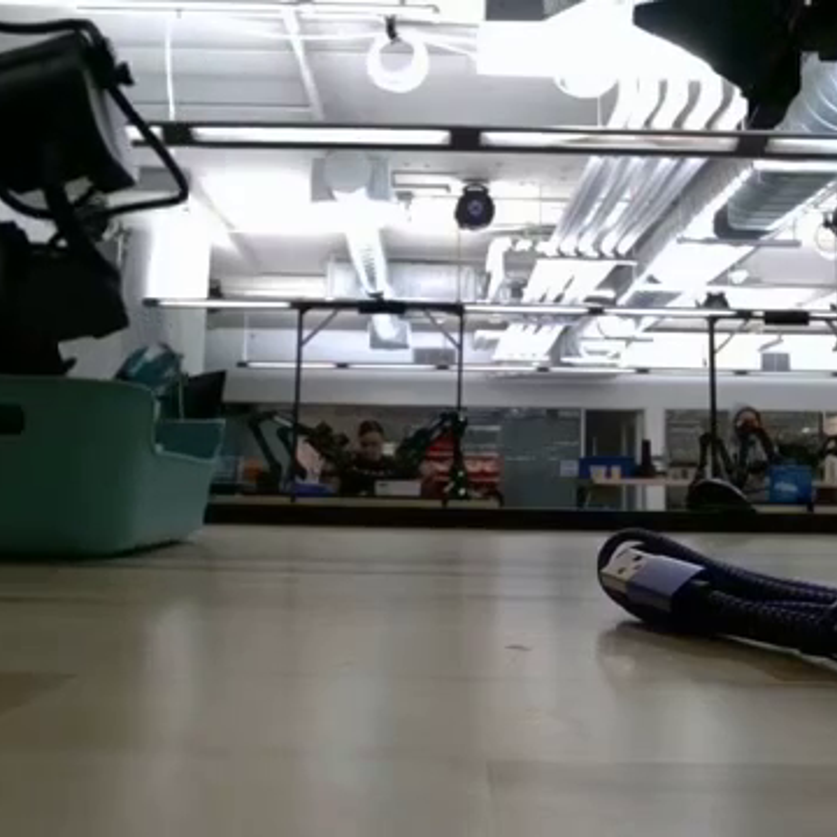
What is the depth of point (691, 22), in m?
0.408
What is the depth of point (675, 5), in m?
0.409
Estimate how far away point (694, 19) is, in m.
0.408
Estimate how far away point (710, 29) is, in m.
0.407
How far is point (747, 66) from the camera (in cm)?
40.7
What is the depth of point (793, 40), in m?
0.405
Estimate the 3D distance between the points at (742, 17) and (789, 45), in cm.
3.3
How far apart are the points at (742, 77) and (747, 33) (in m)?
0.022
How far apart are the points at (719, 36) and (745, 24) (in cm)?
1.6
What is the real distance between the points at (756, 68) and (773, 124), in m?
0.054
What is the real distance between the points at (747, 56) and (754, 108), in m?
0.038
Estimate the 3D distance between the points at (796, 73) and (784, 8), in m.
0.035
